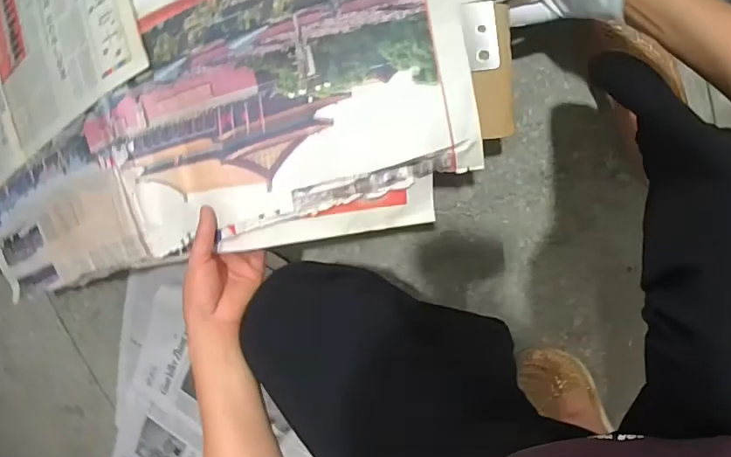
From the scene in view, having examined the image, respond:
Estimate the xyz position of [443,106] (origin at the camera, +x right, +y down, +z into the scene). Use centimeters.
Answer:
(6.6, -11.1, 47.6)

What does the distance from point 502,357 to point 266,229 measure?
0.948ft

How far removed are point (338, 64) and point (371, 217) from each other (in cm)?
14.9

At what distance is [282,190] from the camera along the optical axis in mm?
501

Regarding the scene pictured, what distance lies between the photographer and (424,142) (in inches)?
18.96

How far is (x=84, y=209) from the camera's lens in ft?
2.03

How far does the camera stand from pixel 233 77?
1.672 feet

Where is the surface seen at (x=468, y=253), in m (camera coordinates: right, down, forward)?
(0.128, 0.031, 0.661)

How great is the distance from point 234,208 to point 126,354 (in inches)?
22.03

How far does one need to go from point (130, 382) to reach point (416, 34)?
81.8cm

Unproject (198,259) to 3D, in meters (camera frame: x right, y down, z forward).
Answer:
(-0.160, 0.024, 0.497)

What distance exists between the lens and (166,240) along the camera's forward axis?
1.812ft

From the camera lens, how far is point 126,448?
1019mm

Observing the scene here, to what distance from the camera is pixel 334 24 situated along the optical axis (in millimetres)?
477

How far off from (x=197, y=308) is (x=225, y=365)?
2.41 inches

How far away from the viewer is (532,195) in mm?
615

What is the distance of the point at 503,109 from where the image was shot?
0.48 metres
